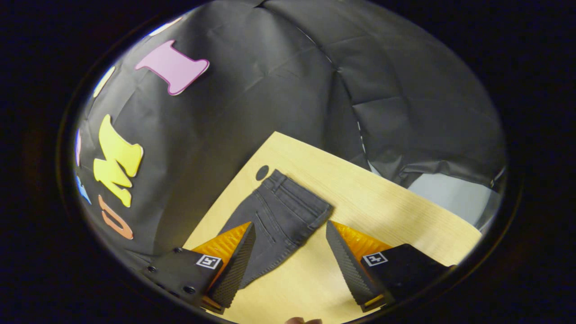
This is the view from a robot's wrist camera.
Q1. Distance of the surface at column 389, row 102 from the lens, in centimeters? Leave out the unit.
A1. 48.7

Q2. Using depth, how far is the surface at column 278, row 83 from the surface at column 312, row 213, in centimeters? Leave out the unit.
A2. 47.2

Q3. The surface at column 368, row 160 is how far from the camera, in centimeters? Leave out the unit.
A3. 80.8

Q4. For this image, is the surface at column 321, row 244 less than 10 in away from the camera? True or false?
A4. true

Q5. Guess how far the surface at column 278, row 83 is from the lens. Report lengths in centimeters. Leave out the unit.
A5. 43.1

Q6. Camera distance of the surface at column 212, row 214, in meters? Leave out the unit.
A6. 0.465

